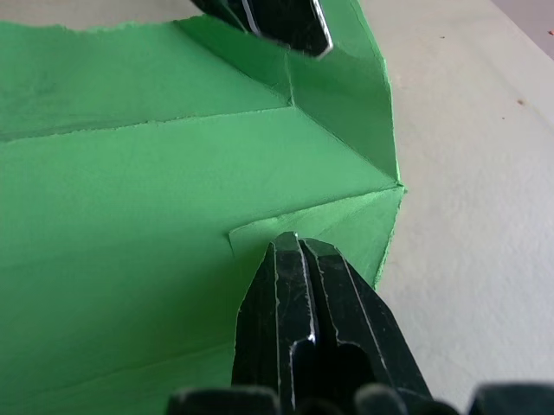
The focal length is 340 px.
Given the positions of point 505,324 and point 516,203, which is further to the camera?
point 516,203

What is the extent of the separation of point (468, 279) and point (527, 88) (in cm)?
12.7

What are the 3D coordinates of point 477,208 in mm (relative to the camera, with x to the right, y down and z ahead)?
(79, 1, 132)

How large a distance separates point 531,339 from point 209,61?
0.16 metres

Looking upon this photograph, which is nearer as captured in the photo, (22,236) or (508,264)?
(22,236)

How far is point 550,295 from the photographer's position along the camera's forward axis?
11.5cm

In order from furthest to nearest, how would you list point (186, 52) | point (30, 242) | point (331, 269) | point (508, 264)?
point (186, 52)
point (508, 264)
point (30, 242)
point (331, 269)

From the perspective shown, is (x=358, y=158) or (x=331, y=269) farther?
(x=358, y=158)

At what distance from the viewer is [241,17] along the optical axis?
10.3 centimetres

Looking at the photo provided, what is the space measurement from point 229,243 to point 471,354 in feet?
0.27

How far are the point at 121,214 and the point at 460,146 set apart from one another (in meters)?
0.14

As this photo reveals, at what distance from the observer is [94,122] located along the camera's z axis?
122 millimetres

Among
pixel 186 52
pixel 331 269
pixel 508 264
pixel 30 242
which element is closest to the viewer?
pixel 331 269

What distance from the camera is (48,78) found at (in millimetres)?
129

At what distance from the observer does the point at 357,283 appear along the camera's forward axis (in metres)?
0.07

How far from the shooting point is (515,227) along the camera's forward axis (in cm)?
13.0

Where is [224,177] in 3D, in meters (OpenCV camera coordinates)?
(-0.018, -0.010, 0.117)

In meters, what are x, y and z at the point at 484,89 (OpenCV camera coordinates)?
(0.107, -0.060, 0.173)

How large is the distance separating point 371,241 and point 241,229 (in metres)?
0.04

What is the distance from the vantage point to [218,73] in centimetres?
14.5

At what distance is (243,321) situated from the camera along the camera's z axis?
0.07 metres

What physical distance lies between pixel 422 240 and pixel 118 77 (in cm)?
13.4

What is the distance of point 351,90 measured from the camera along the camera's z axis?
0.14 m
